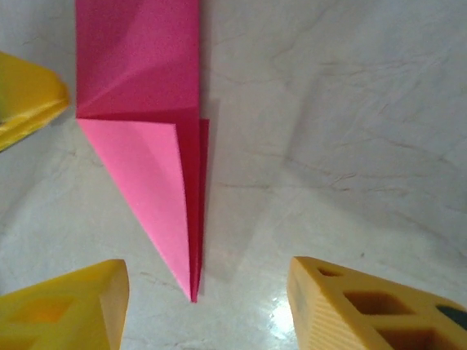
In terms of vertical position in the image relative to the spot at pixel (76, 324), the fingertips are further up.
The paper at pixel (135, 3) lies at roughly 7 inches from the camera.
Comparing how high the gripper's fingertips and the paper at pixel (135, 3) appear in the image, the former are lower.
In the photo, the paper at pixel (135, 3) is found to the left of the gripper.
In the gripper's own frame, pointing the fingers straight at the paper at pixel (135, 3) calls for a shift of 2 inches left and 3 inches up.
